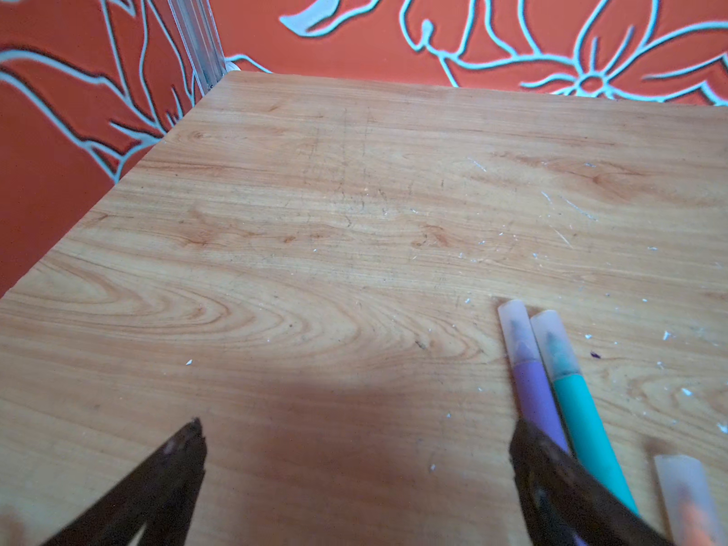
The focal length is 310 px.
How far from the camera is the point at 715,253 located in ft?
0.75

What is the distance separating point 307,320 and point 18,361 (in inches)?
6.80

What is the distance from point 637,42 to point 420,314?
0.41 meters

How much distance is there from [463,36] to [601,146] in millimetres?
199

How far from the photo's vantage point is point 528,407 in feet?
0.52

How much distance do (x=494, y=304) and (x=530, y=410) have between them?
0.06 meters

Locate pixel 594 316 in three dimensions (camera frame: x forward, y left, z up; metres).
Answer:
(0.199, -0.144, -0.025)

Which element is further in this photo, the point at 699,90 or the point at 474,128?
the point at 699,90

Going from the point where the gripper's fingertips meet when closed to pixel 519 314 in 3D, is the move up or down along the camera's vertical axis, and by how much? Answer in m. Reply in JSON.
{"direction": "up", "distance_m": 0.025}

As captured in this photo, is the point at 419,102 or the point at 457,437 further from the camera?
the point at 419,102

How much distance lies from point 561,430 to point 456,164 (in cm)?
21.7

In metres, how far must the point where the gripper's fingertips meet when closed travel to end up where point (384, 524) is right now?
0.07

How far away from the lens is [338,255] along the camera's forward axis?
0.23m

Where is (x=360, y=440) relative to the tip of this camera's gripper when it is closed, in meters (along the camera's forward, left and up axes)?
(0.061, -0.002, -0.031)

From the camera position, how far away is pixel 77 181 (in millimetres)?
286

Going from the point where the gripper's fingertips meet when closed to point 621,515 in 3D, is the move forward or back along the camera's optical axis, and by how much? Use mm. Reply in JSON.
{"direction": "back", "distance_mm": 26}

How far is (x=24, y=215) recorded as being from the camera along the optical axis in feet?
0.82

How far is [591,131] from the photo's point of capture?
32.3cm

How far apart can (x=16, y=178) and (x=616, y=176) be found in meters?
0.51

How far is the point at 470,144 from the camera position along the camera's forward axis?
0.31m

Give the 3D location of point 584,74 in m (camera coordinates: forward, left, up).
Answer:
(0.379, -0.271, 0.228)

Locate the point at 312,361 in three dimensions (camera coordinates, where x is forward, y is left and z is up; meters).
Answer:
(0.179, 0.030, -0.048)

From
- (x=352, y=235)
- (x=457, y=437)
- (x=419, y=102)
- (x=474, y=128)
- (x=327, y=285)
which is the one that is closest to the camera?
(x=457, y=437)

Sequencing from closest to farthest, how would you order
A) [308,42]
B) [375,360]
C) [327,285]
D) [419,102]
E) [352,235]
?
[375,360], [327,285], [352,235], [419,102], [308,42]

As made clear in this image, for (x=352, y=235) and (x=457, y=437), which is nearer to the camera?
(x=457, y=437)

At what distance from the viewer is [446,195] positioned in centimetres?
26.4

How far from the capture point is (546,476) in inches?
3.16
